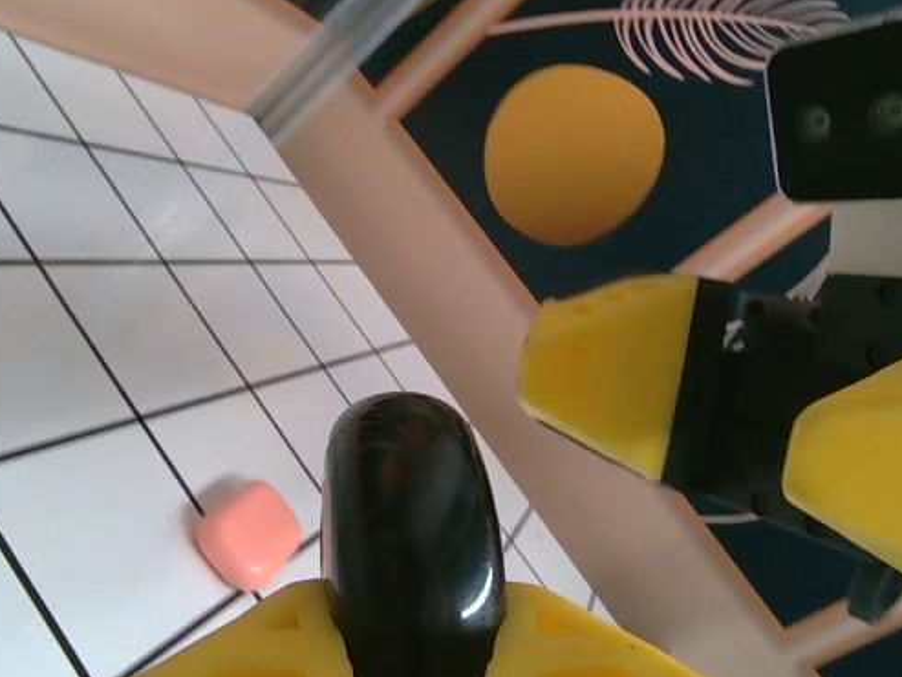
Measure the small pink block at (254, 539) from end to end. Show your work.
Real span ~ 4.3 cm
Edge pixels: (221, 502), (280, 569)
Span in pixels = sqrt((280 - 221)**2 + (569 - 502)**2) = 89 px
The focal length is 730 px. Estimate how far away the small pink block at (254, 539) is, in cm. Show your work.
Depth = focal length * real span / span in pixels = 730 * 4.3 / 89 = 35.3 cm
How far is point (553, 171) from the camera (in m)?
0.74
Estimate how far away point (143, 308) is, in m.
0.42
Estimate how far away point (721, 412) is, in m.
0.21
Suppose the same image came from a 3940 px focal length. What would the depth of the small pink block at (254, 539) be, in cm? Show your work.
Depth = focal length * real span / span in pixels = 3940 * 4.3 / 89 = 190.4 cm
